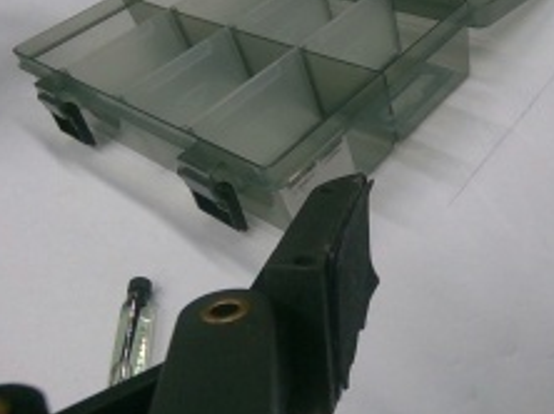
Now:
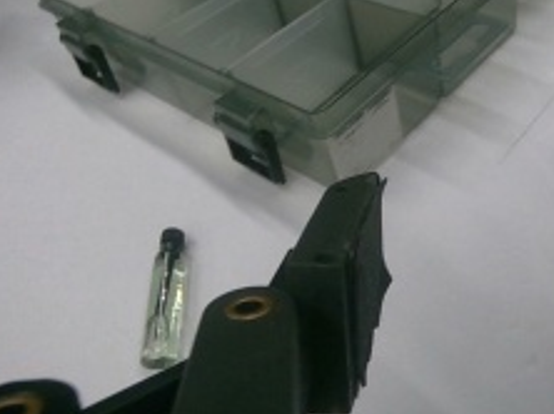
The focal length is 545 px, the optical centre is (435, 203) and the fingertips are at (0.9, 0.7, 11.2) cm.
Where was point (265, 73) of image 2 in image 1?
[226, 128]
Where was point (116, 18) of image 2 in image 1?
[88, 78]
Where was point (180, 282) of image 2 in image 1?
[145, 329]
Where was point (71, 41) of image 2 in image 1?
[48, 99]
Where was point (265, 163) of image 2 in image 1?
[228, 212]
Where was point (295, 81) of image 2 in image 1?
[257, 132]
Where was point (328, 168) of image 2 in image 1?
[285, 215]
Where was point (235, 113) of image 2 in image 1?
[196, 167]
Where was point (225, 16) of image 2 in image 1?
[192, 72]
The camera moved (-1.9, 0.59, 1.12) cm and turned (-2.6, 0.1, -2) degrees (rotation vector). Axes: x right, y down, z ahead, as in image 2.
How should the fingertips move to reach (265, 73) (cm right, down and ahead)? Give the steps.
Match in image 1: (226, 128)
Lens distortion: small
Corrected for the turn = (226, 128) rotated by (2.6, -0.1, 2) degrees = (227, 95)
Parallax in x = 227 - 265 = -38 px
Pixels from centre = 227 - 435 = -208 px
Depth = (focal length * move right - pixels from centre * move ahead) / parallax = (545 * (-1.9) - (-208) * 1.12) / (-38) = (-1035.5 - (-232.96)) / (-38) = -802.54 / (-38) = 21.1 cm
Right of the camera = (x - centre x) * depth / focal length = (265 - 435) * 21.1 / 545 = -6.6 cm
Down from the camera = (y - centre y) * depth / focal length = (73 - 203) * 21.1 / 545 = -5.0 cm
Offset = (right, down, depth) - fingertips = (-6.6, -5.0, 21.1) - (0.9, 0.7, 11.2) = (-7.5, -5.7, 9.9) cm
Between the fingers? no
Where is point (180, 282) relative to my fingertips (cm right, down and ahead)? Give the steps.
Match in image 1: (145, 329)
Lens distortion: small
Corrected for the turn = (145, 329) rotated by (2.6, -0.1, 2) degrees = (143, 293)
Parallax in x = 143 - 180 = -37 px
Pixels from centre = 143 - 435 = -292 px
Depth = (focal length * move right - pixels from centre * move ahead) / parallax = (545 * (-1.9) - (-292) * 1.12) / (-37) = (-1035.5 - (-327.04)) / (-37) = -708.46 / (-37) = 19.1 cm
Right of the camera = (x - centre x) * depth / focal length = (180 - 435) * 19.1 / 545 = -8.9 cm
Down from the camera = (y - centre y) * depth / focal length = (282 - 203) * 19.1 / 545 = 2.8 cm
Offset = (right, down, depth) - fingertips = (-8.9, 2.8, 19.1) - (0.9, 0.7, 11.2) = (-9.8, 2.1, 7.9) cm
Between the fingers? no
